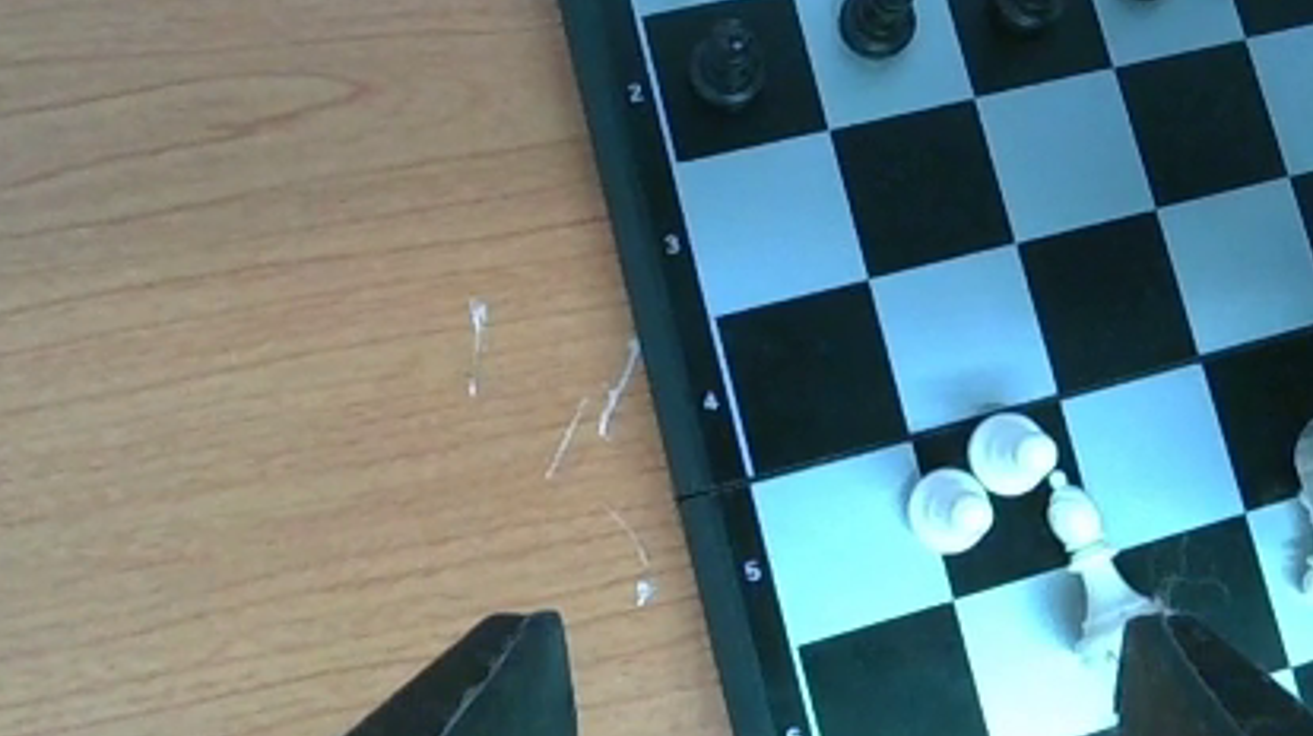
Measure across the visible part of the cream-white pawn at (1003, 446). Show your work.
True size ≈ 1.6 cm
Edges: (980, 424), (1039, 482)
Size in pixels = √((1039 - 980)² + (482 - 424)²) = 83 px
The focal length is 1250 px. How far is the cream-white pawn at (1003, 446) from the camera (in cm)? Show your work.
Distance = focal length · true size / size in pixels = 1250 · 1.6 / 83 = 24.1 cm
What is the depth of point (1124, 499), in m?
0.249
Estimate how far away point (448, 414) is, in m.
0.249
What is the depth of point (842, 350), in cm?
24.6
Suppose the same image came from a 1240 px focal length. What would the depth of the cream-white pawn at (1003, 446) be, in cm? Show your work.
Distance = focal length · true size / size in pixels = 1240 · 1.6 / 83 = 23.9 cm
